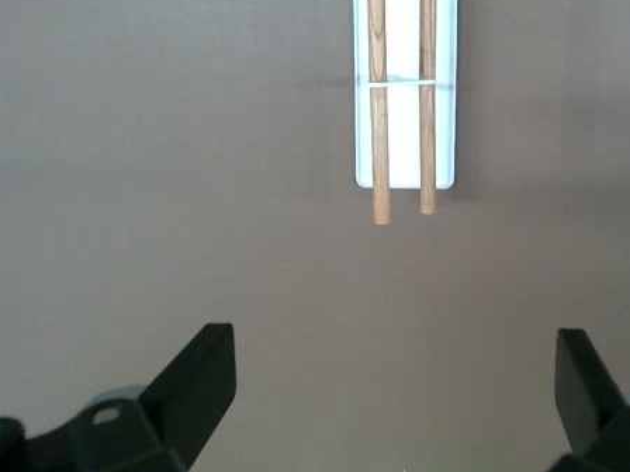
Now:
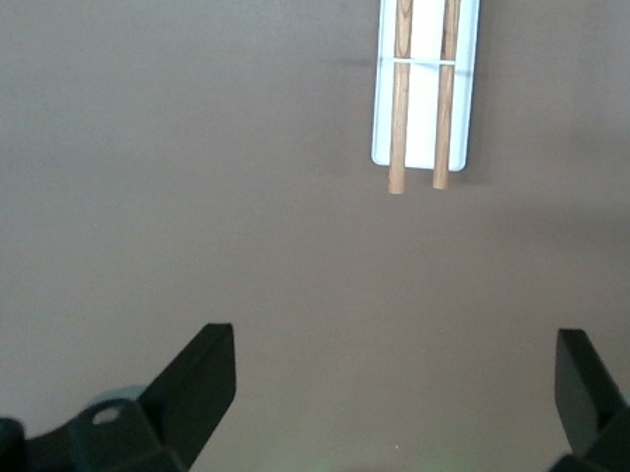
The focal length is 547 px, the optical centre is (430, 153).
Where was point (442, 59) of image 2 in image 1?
[421, 79]
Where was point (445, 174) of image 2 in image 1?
[432, 198]
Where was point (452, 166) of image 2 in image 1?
[440, 186]
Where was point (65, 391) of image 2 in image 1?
hidden
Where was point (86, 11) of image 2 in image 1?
[43, 47]
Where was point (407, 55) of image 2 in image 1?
[383, 78]
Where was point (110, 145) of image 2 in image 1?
[81, 185]
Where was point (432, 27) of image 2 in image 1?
[409, 42]
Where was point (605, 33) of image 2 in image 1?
[591, 35]
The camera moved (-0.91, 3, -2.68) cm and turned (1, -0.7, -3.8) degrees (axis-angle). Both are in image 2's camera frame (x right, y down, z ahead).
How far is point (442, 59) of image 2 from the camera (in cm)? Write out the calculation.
Match in image 1: (421, 79)
Lens distortion: small
With the camera's turn undone = (421, 79) rotated by (-1, 0.7, 3.8) degrees = (432, 88)
Parallax in y = 88 - 59 = 29 px
Pixels from centre = 88 - 153 = -65 px
Depth = (focal length * move down - pixels from centre * move ahead) / parallax = (547 * 3 - (-65) * (-2.68)) / 29 = (1641 - 174.2) / 29 = 1466.8 / 29 = 50.6 cm
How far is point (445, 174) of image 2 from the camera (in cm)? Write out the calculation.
Match in image 1: (432, 198)
Lens distortion: small
With the camera's turn undone = (432, 198) rotated by (-1, 0.7, 3.8) degrees = (435, 208)
Parallax in y = 208 - 174 = 34 px
Pixels from centre = 208 - 153 = 55 px
Depth = (focal length * move down - pixels from centre * move ahead) / parallax = (547 * 3 - 55 * (-2.68)) / 34 = (1641 - (-147.4)) / 34 = 1788.4 / 34 = 52.6 cm
